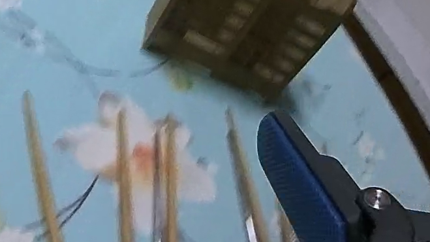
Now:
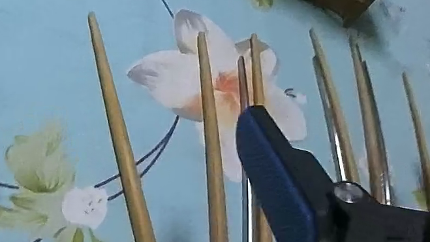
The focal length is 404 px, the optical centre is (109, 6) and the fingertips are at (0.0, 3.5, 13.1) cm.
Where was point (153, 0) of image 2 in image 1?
[81, 82]
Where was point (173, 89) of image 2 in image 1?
[93, 157]
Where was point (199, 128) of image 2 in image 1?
[114, 190]
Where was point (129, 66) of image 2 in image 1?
[54, 137]
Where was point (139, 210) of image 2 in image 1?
out of view
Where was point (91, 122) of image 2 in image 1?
[20, 179]
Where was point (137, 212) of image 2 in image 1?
out of view
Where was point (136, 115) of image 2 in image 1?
[59, 175]
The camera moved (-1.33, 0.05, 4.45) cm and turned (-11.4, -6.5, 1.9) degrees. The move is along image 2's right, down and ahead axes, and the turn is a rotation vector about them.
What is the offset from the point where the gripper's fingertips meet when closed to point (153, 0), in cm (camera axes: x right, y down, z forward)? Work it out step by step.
Same point in image 1: (81, 82)
Lens distortion: small
With the camera's turn undone = (81, 82) rotated by (11.4, 6.5, -1.9) degrees = (128, 1)
Disparity in x = 128 - 153 = -25 px
Pixels from centre = 128 - 109 = 19 px
Depth = (focal length · move right - pixels from centre · move ahead) / disparity = (404 · (-1.33) - 19 · 4.45) / (-25) = (-537.32 - 84.55) / (-25) = -621.87 / (-25) = 24.9 cm
Right of the camera = (x - centre x) · depth / focal length = (153 - 109) · 24.9 / 404 = 2.7 cm
Down from the camera = (y - centre y) · depth / focal length = (0 - 6) · 24.9 / 404 = -0.4 cm
From the fingertips = (right, down, depth) - fingertips = (2.7, -0.4, 24.9) - (0.0, 3.5, 13.1) = (2.7, -3.9, 11.8) cm
Between the fingers? no
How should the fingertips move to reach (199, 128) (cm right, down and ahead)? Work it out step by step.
Same point in image 1: (114, 190)
Lens distortion: too large to triangulate
Depth by eye ≈ 19.6 cm
Right of the camera ≈ 4.6 cm
Down from the camera ≈ 6.2 cm
From the fingertips = (right, down, depth) - fingertips = (4.6, 6.2, 19.6) - (0.0, 3.5, 13.1) = (4.6, 2.7, 6.5) cm
Between the fingers? no
